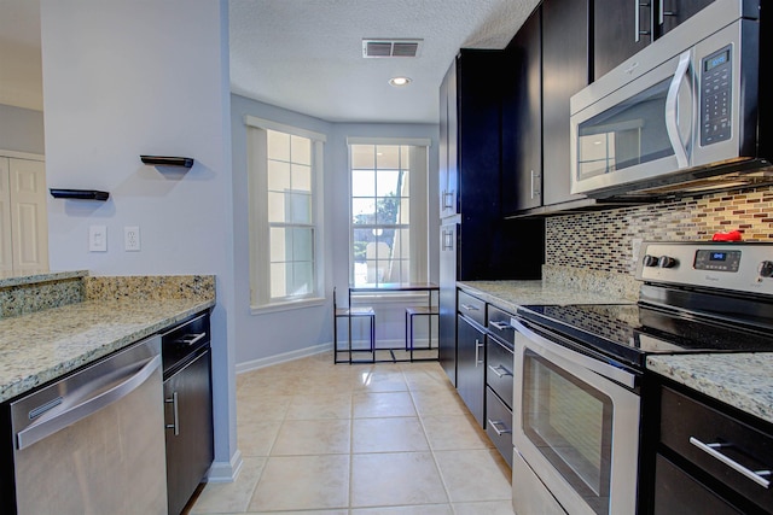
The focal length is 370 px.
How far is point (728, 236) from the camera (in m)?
1.29
